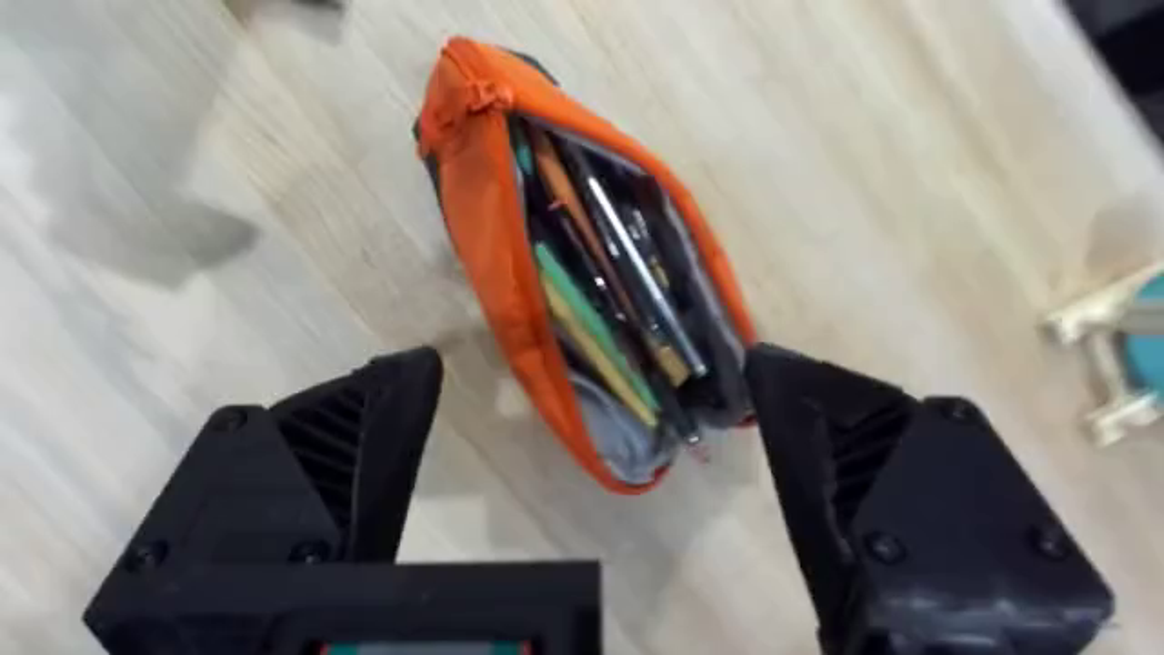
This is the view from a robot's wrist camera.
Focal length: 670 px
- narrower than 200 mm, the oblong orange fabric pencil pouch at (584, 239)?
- yep
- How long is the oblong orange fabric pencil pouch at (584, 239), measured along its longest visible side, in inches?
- 8.5 in.
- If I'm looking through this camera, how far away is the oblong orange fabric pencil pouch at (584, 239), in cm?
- About 32.8 cm.
